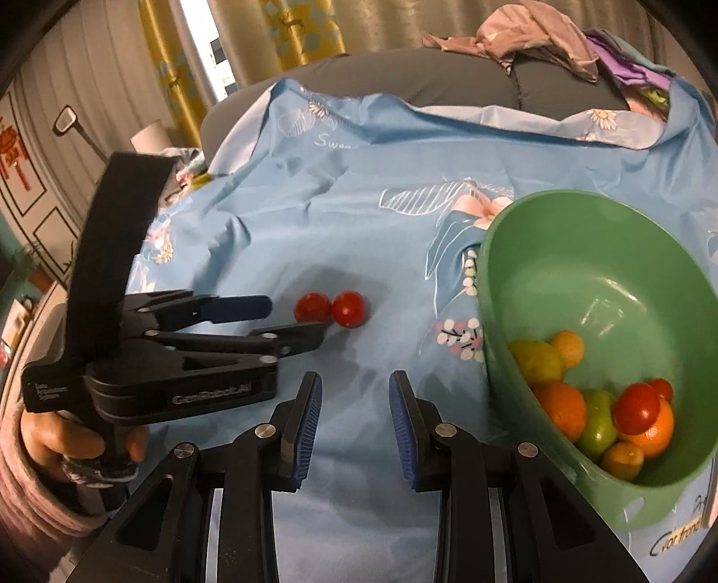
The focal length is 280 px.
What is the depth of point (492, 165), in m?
0.325
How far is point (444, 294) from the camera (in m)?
0.207
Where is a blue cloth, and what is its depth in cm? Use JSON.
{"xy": [377, 197], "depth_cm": 27.9}
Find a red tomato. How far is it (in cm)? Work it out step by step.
Position in the image: (350, 306)
Edge pixels: (346, 291), (352, 327)
Apparent size = sqrt((352 - 346)**2 + (327 - 291)**2) = 36 px
Physical size ~ 2.8 cm
Depth = focal length * physical size / apparent size = 280 * 2.8 / 36 = 21.8 cm
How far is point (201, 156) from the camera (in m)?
0.610
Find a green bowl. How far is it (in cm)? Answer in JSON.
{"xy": [566, 260], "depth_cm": 17.5}
